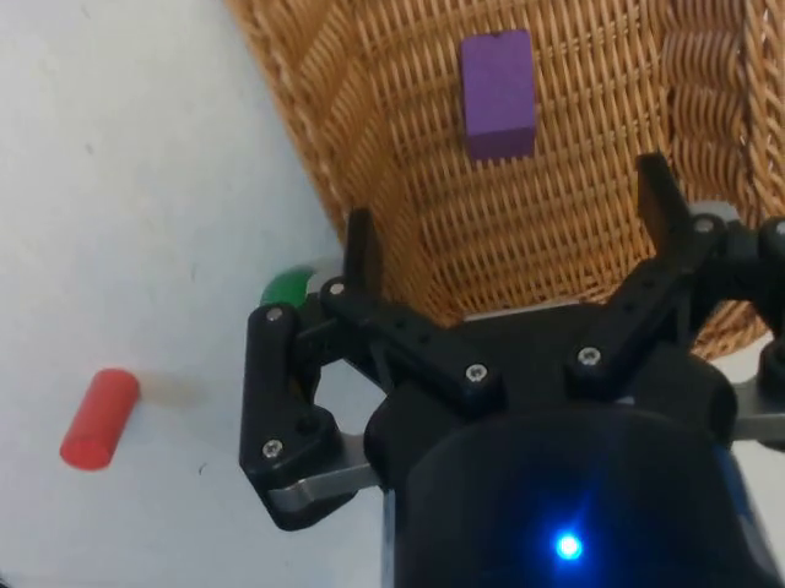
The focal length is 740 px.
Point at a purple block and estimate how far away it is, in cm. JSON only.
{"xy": [499, 97], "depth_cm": 32.0}
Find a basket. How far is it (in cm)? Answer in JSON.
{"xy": [369, 136], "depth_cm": 34.1}
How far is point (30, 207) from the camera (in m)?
0.400
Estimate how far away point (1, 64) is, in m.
0.351
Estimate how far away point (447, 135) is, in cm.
35.5
